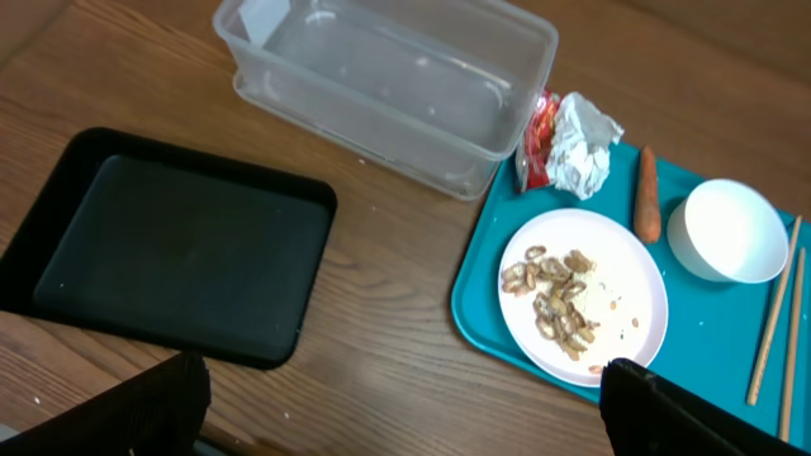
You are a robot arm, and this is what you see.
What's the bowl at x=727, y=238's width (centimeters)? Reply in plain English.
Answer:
The estimated width of the bowl at x=727, y=238 is 12cm.
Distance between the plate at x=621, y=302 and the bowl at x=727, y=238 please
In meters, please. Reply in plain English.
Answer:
distance from the plate at x=621, y=302 to the bowl at x=727, y=238 is roughly 0.16m
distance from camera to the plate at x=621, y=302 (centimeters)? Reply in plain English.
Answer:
The plate at x=621, y=302 appears at a camera distance of 44cm.
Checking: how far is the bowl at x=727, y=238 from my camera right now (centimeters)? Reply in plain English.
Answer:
The bowl at x=727, y=238 has a depth from the camera of 47cm.
